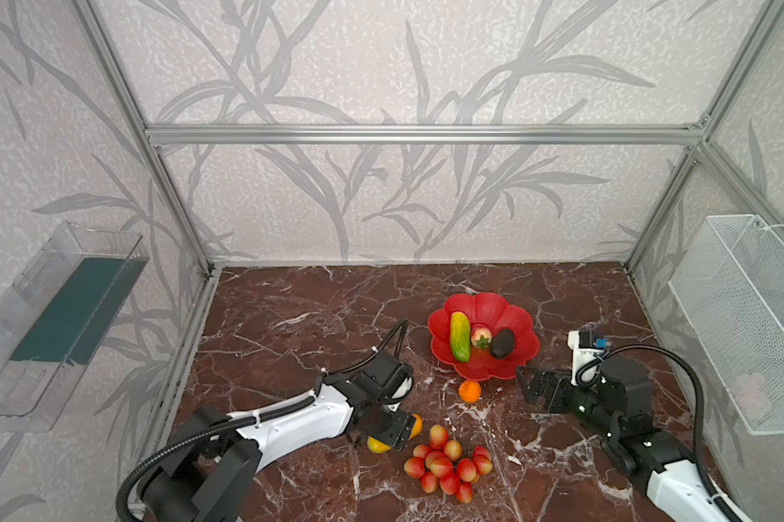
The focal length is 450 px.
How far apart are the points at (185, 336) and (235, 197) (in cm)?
37.5
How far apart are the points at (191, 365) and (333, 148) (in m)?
0.598
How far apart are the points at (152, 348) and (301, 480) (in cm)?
47.5
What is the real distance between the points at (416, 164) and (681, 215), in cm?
65.3
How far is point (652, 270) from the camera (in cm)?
120.7
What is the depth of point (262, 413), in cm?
52.3
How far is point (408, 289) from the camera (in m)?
1.184
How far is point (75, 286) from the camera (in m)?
0.758
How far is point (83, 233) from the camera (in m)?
0.782
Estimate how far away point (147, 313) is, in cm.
100.8
